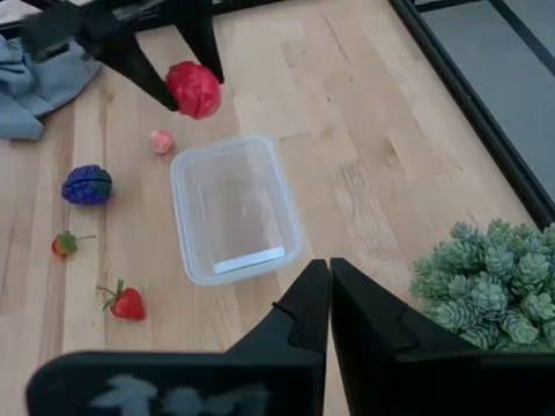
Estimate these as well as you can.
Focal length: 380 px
Would a person facing the camera need to reach to their right to get the red toy strawberry at (124, 305)?
yes
If someone blew on the red fruit at (191, 81) from the side facing the middle of the photo, which way would it drift in the image, left or right?
left
